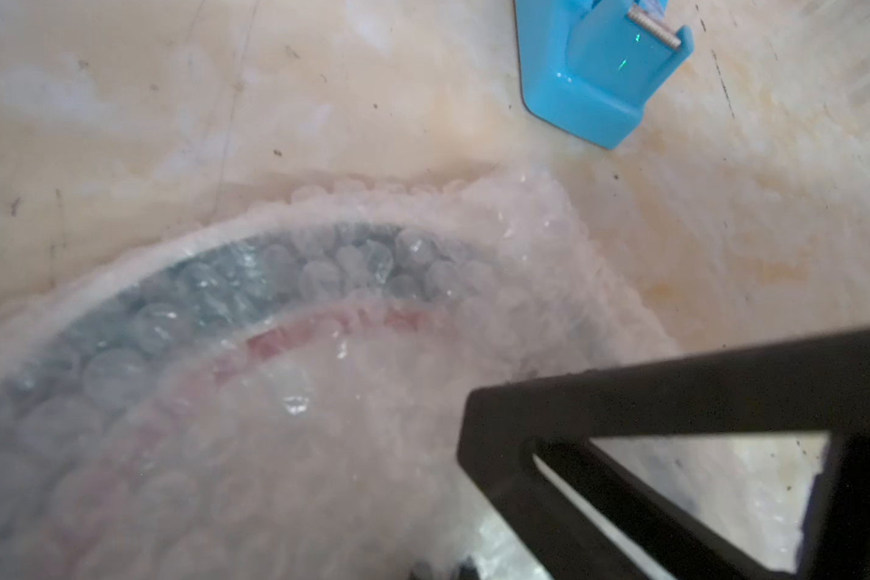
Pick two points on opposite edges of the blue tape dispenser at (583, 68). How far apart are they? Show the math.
Physical span ≈ 5.7 cm
Edges: (519, 68), (678, 68)
Span in pixels = 678 − 519 = 159 px
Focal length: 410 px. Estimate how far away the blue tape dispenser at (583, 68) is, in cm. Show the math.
Depth = focal length × physical span / span in pixels = 410 × 5.7 / 159 = 14.7 cm
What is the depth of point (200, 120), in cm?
10.4
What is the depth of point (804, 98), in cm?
28.3
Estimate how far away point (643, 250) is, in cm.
17.3
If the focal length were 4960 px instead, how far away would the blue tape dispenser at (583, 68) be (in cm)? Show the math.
Depth = focal length × physical span / span in pixels = 4960 × 5.7 / 159 = 177.8 cm
